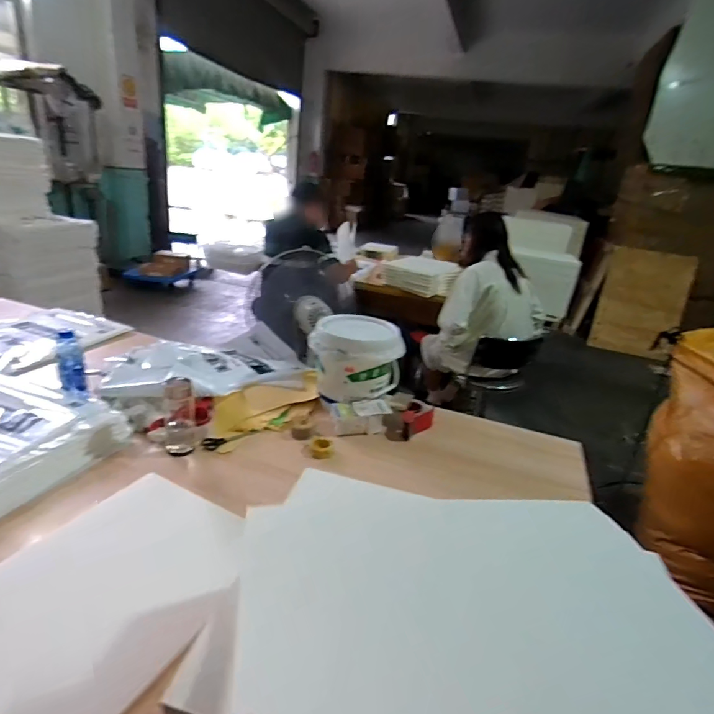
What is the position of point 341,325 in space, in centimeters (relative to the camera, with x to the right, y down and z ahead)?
(-4.6, -9.3, 132.5)

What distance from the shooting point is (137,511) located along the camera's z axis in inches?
36.23

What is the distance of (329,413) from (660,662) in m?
0.899

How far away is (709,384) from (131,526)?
1.729 m

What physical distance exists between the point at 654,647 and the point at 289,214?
2225 mm

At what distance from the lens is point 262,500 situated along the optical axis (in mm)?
1007

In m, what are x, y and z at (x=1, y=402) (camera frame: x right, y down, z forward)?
(-0.913, 0.117, 1.173)

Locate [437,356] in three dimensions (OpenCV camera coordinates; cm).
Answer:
(42.0, -0.2, 238.4)

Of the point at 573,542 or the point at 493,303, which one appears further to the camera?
the point at 493,303

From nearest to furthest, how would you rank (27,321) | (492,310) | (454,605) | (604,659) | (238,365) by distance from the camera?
(604,659)
(454,605)
(238,365)
(27,321)
(492,310)

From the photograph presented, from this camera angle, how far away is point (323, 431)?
126.7 cm

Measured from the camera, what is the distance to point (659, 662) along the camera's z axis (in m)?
0.503

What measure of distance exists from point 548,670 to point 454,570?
153 mm

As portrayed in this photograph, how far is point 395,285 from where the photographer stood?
285.9cm

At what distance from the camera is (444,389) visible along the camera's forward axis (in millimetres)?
2700

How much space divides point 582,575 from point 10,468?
106.7 cm

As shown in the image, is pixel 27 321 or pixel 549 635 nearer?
pixel 549 635

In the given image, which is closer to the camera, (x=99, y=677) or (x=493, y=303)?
(x=99, y=677)

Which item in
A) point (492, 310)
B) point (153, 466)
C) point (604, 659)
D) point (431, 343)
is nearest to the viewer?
point (604, 659)

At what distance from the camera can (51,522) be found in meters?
0.886

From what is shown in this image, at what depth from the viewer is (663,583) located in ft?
1.798

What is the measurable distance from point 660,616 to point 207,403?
1.082m

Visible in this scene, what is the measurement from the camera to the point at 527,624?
58.5cm
